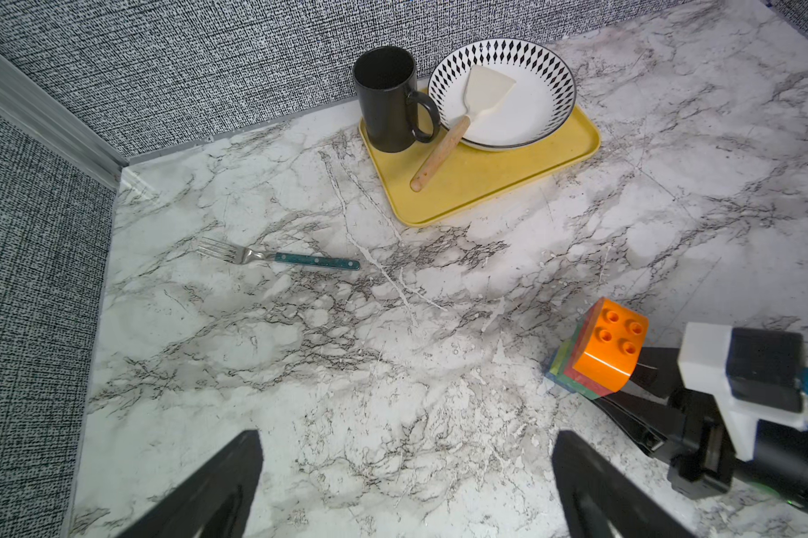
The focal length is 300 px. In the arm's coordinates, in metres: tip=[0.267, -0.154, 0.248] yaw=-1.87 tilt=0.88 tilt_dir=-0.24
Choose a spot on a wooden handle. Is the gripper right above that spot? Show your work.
Wooden handle: at (447, 144)
Going straight down, the gripper lands at: (416, 423)
Offset right in the image ≈ 0.041 m
Offset up in the image ≈ 0.268 m
Image right, in the arm's axes = (cos(yaw), sin(yaw)) = (cos(-1.87), sin(-1.87)) = (-0.295, -0.956)
Image up, in the arm's axes = (-sin(yaw), cos(yaw)) = (0.956, -0.295)
Move = offset right × image right + offset up × image up = 0.041 × (-0.295, -0.956) + 0.268 × (0.956, -0.295) = (0.244, -0.118) m
Target = tip + move = (0.267, -0.154) + (0.244, -0.118) = (0.511, -0.272) m
Distance to move = √(0.244² + (-0.118)²) = 0.271 m
Lined up (within 0.02 m)? 0.271 ≥ 0.02, so no
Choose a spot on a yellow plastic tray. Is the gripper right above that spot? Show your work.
Yellow plastic tray: at (477, 174)
Going straight down, the gripper lands at: (416, 423)
Offset right in the image ≈ 0.089 m
Offset up in the image ≈ 0.293 m
Image right, in the arm's axes = (cos(yaw), sin(yaw)) = (cos(-1.87), sin(-1.87)) = (-0.295, -0.956)
Image up, in the arm's axes = (-sin(yaw), cos(yaw)) = (0.956, -0.295)
Move = offset right × image right + offset up × image up = 0.089 × (-0.295, -0.956) + 0.293 × (0.956, -0.295) = (0.254, -0.172) m
Target = tip + move = (0.267, -0.154) + (0.254, -0.172) = (0.521, -0.326) m
Distance to move = √(0.254² + (-0.172)²) = 0.307 m
Lined up (within 0.02 m)? 0.307 ≥ 0.02, so no
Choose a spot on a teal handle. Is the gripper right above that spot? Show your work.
Teal handle: at (288, 258)
Going straight down, the gripper lands at: (416, 423)
Offset right in the image ≈ -0.161 m
Offset up in the image ≈ 0.180 m
Image right, in the arm's axes = (cos(yaw), sin(yaw)) = (cos(-1.87), sin(-1.87)) = (-0.295, -0.956)
Image up, in the arm's axes = (-sin(yaw), cos(yaw)) = (0.956, -0.295)
Move = offset right × image right + offset up × image up = -0.161 × (-0.295, -0.956) + 0.180 × (0.956, -0.295) = (0.220, 0.101) m
Target = tip + move = (0.267, -0.154) + (0.220, 0.101) = (0.487, -0.053) m
Distance to move = √(0.220² + 0.101²) = 0.242 m
Lined up (within 0.02 m)? 0.242 ≥ 0.02, so no
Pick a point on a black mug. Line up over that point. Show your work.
Black mug: at (384, 70)
Going straight down, the gripper lands at: (416, 423)
Offset right in the image ≈ -0.035 m
Offset up in the image ≈ 0.408 m
Image right, in the arm's axes = (cos(yaw), sin(yaw)) = (cos(-1.87), sin(-1.87)) = (-0.295, -0.956)
Image up, in the arm's axes = (-sin(yaw), cos(yaw)) = (0.956, -0.295)
Move = offset right × image right + offset up × image up = -0.035 × (-0.295, -0.956) + 0.408 × (0.956, -0.295) = (0.400, -0.087) m
Target = tip + move = (0.267, -0.154) + (0.400, -0.087) = (0.667, -0.241) m
Distance to move = √(0.400² + (-0.087)²) = 0.409 m
Already lined up (within 0.02 m)? 0.409 ≥ 0.02, so no
